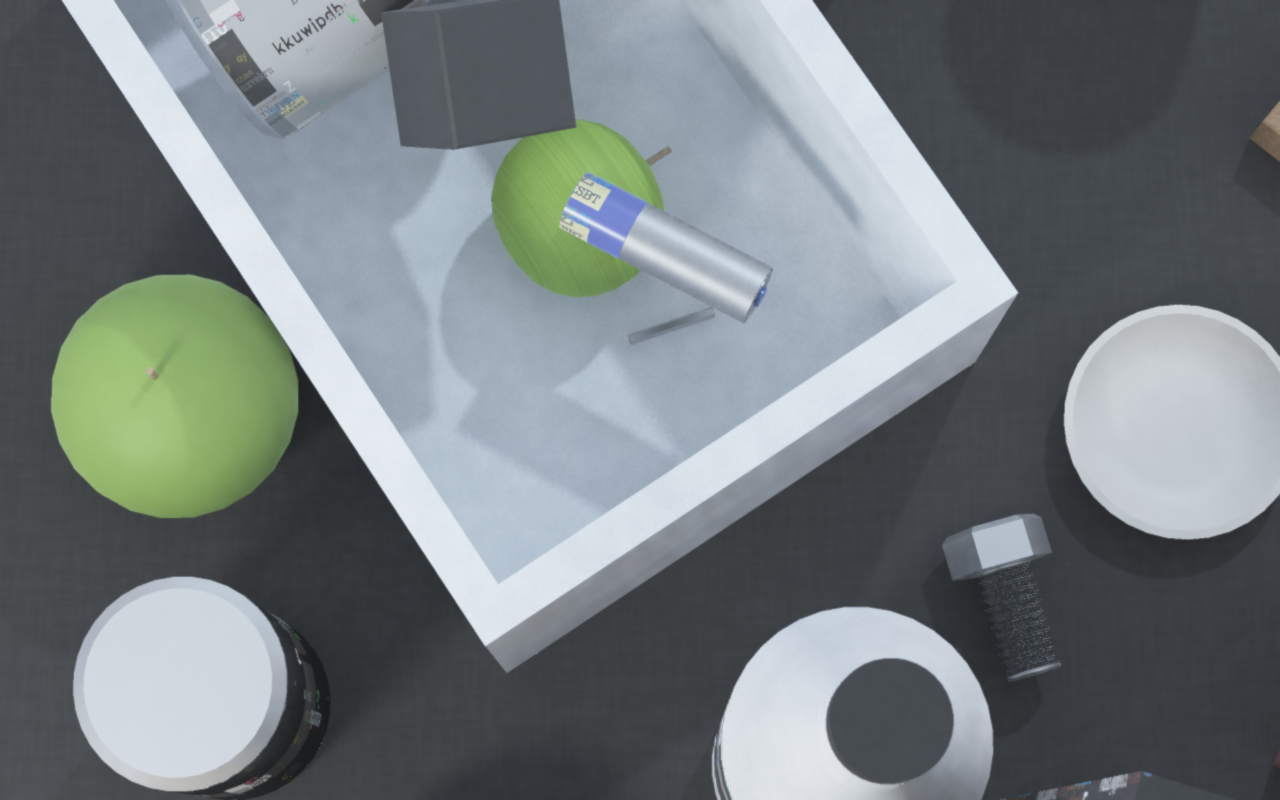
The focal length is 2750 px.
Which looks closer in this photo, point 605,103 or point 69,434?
point 69,434

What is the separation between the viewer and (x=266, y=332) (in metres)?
0.931

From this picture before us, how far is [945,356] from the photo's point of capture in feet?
2.967

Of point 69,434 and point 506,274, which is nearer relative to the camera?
point 69,434

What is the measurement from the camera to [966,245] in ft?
2.845

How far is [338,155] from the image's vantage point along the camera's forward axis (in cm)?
99.4

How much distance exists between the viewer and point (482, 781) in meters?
0.959

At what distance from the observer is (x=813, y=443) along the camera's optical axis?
2.947ft

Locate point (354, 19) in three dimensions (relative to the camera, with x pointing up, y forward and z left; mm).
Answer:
(124, 896, 93)

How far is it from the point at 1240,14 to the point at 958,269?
8.17 inches

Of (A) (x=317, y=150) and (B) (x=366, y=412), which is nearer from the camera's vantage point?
(B) (x=366, y=412)

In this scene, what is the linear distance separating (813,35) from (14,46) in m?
0.311

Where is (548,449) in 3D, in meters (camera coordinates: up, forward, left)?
(-0.018, 0.976, 0.032)

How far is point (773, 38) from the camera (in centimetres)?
89.7

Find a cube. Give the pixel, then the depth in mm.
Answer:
(478, 72), 869 mm

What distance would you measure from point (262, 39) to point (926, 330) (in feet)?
0.770

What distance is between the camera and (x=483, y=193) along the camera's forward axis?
0.991 metres

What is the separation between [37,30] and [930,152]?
12.96 inches
